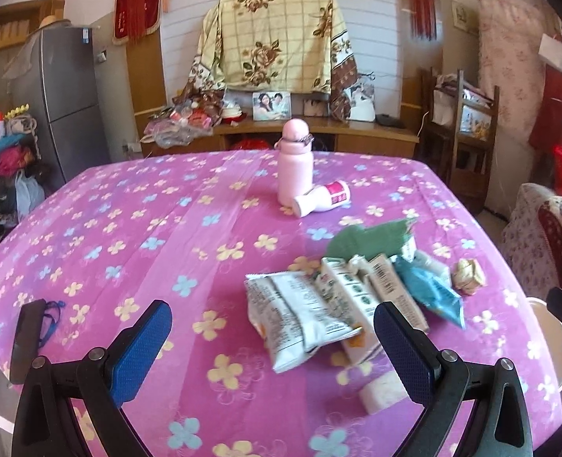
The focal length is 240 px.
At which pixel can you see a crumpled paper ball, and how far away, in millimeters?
[470,276], 262 millimeters

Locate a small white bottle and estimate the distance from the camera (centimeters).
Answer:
(321, 200), 43.3 centimeters

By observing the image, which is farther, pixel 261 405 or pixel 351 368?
pixel 351 368

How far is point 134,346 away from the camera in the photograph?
7.0 centimetres

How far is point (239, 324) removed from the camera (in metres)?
0.26

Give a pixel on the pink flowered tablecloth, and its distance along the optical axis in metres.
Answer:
(158, 225), 0.433 metres

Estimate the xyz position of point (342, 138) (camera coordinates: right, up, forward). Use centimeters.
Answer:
(36.8, 53.9, 135.2)

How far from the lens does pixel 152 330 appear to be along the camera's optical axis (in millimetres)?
87

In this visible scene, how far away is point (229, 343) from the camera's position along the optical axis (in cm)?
24.1

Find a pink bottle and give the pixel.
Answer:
(295, 165)

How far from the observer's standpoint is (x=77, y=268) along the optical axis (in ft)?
1.08

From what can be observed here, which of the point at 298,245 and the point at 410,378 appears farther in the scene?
the point at 298,245

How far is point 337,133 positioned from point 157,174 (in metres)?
1.06

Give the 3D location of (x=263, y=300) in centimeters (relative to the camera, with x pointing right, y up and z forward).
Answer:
(-1.7, -7.2, 23.5)

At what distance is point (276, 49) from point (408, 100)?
3.234 ft

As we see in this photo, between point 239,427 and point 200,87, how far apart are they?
5.339 feet

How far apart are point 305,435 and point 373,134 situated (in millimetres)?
1476

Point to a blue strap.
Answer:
(53, 324)

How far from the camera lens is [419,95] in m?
1.36

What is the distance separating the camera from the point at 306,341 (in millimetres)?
188

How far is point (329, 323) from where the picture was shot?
20.6cm

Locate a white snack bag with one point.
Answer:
[296,315]

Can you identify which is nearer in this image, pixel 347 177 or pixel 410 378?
pixel 410 378
